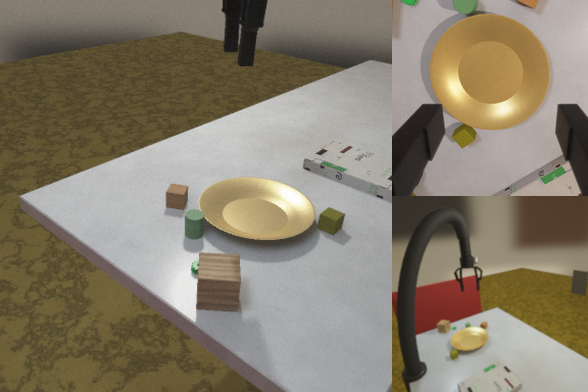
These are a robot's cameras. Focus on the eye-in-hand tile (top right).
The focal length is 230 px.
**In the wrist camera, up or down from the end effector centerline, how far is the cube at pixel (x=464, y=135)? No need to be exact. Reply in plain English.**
Roughly 15cm down.

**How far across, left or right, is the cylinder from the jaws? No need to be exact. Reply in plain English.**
Something like 5cm to the left.

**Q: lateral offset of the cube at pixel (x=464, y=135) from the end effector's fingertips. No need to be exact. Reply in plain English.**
For the cube at pixel (x=464, y=135): 7cm to the left.

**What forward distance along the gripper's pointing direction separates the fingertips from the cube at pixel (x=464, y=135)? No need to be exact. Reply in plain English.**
22cm forward.

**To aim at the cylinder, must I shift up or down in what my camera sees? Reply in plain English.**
Camera frame says up.

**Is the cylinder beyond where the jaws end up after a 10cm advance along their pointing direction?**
Yes

